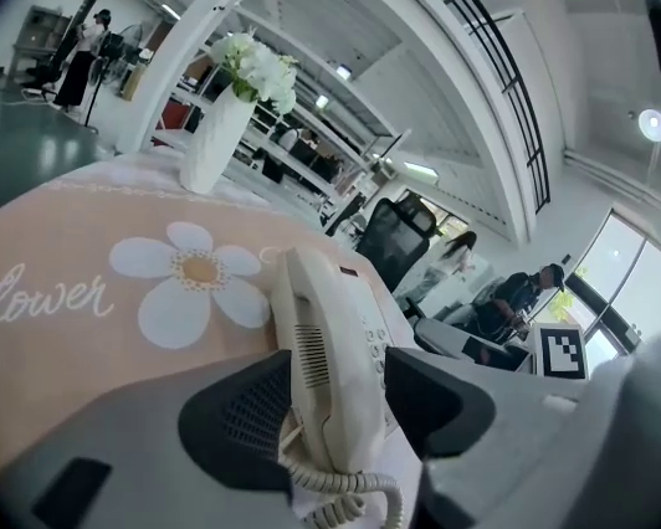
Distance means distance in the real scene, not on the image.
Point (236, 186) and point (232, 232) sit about 7.9 inches from each other.
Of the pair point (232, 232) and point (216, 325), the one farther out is point (232, 232).
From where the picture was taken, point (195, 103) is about 42.8 inches away.
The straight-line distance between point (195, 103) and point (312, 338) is 79.9 inches.
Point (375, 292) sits 18.9 inches from the camera.
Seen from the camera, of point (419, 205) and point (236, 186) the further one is point (419, 205).
